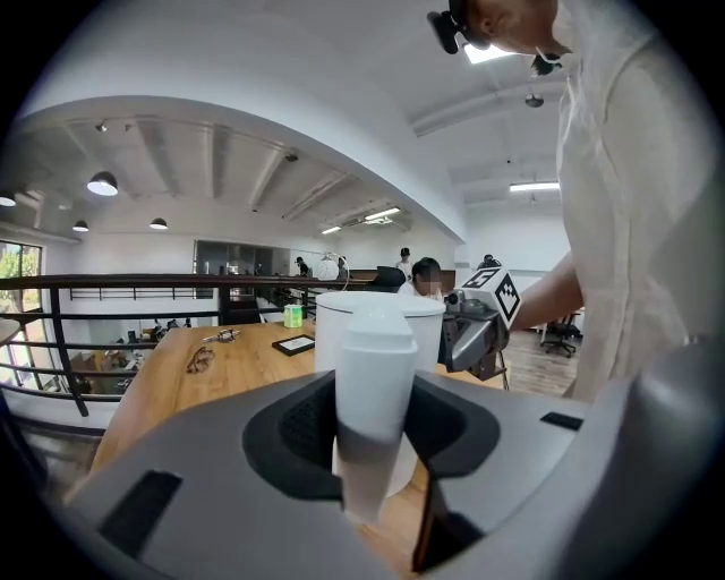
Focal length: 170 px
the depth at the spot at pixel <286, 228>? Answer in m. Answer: ~5.89 meters.
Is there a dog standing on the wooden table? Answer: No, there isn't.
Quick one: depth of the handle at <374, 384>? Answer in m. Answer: ~0.07 meters.
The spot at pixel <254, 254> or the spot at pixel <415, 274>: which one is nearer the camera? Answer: The spot at pixel <415, 274>.
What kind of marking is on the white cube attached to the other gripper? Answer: Black-and-white square marker patterns
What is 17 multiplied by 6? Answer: 17 multiplied by 6 is 102.
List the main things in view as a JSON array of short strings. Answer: ["gripper jaws", "white container", "wooden table", "glasses", "dark railing", "second gripper with a marker cube", "people", "ceiling lights", "office chair", "window"]
